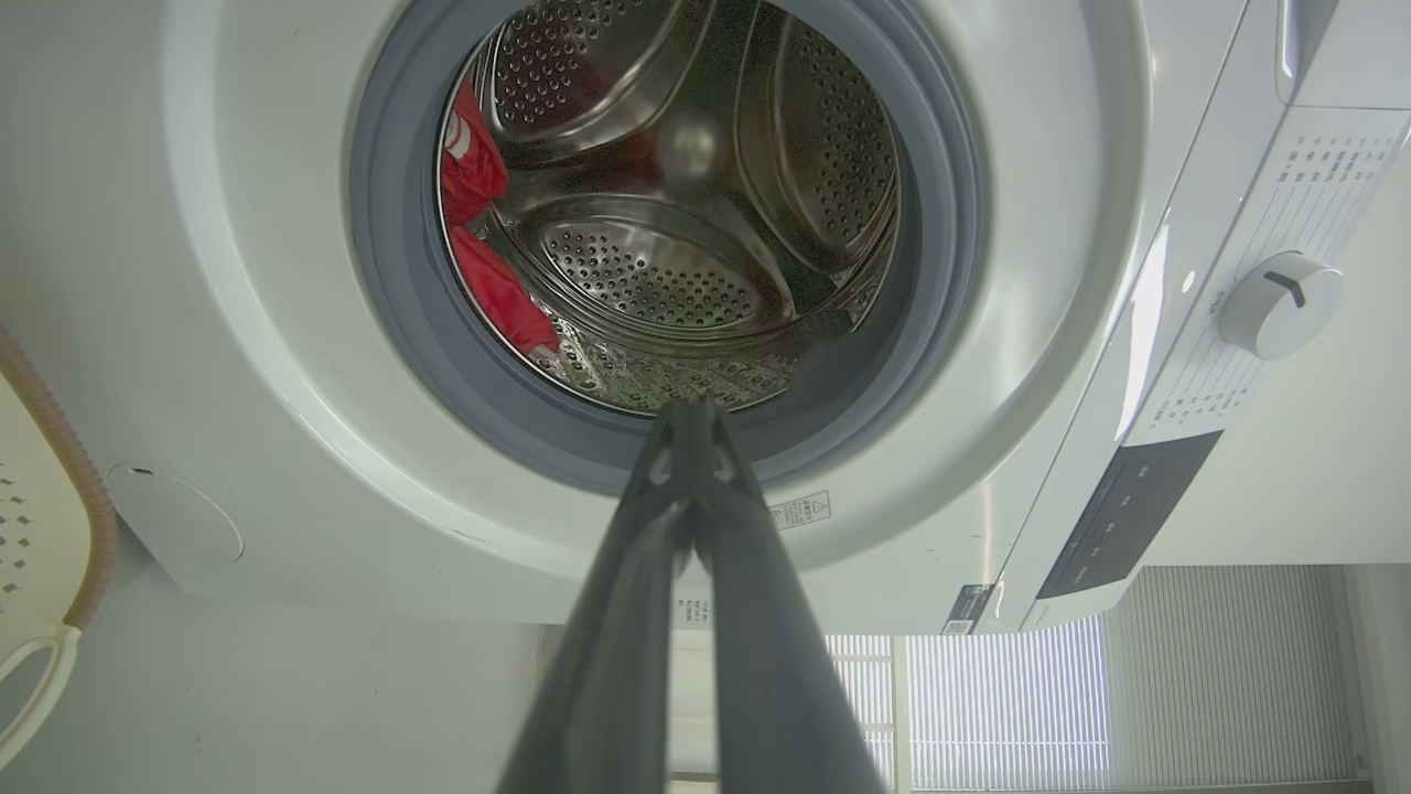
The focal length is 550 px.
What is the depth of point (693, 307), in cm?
75.6
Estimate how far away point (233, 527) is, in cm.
41.8
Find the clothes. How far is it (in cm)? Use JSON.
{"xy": [485, 265], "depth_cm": 43.9}
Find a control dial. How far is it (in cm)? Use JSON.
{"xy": [1279, 303], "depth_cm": 27.0}
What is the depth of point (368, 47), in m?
0.256
